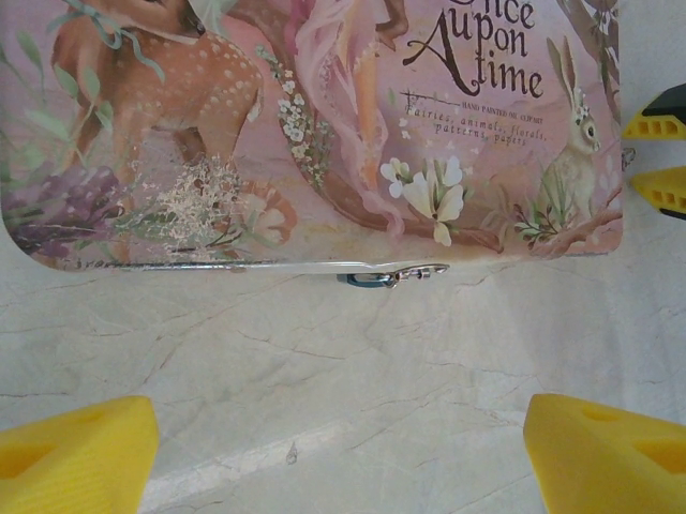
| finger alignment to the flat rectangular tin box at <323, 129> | Left 0 cm, up 5 cm. |
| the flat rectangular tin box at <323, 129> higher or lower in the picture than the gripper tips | Higher. |
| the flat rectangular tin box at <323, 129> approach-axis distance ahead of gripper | 6 cm. |
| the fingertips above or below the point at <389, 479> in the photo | Above. |
